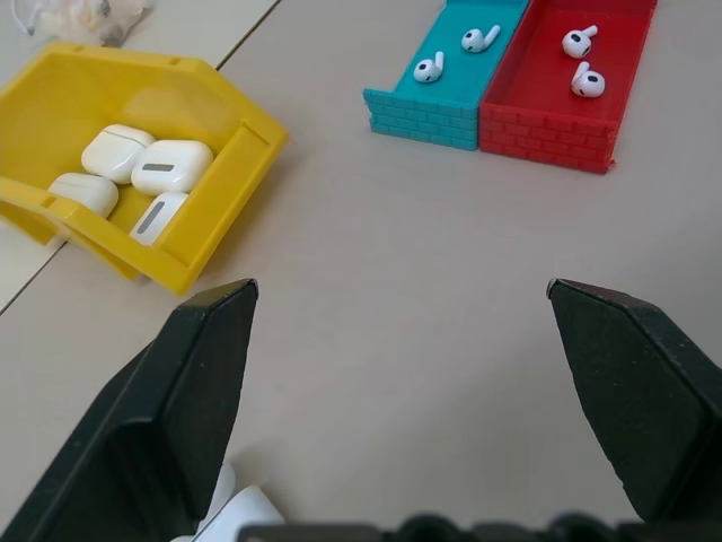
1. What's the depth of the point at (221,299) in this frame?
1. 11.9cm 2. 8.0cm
2
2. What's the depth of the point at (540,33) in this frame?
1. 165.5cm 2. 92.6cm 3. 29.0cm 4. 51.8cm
3
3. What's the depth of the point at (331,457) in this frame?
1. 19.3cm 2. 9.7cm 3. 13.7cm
1
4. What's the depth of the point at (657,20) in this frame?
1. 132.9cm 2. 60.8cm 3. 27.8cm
3
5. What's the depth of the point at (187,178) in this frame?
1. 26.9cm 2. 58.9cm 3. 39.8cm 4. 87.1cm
1
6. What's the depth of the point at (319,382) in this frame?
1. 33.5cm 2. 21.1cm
2
